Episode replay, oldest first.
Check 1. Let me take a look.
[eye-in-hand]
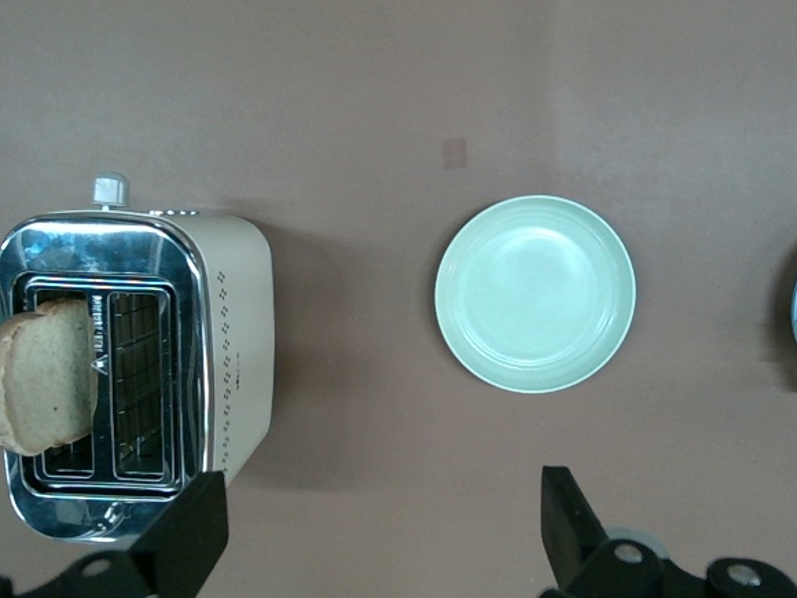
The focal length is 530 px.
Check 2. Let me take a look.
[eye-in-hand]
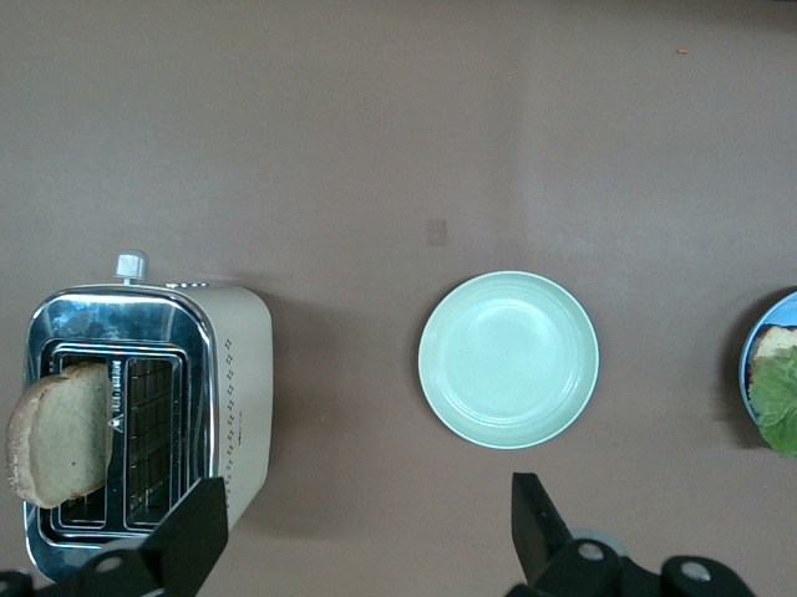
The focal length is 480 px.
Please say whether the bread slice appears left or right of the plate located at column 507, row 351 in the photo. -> left
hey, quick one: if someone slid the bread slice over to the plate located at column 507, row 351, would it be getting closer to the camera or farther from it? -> farther
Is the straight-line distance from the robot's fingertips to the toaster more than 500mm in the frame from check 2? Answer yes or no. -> no
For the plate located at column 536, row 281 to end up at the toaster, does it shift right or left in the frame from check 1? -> left
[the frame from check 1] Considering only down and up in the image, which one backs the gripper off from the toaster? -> down
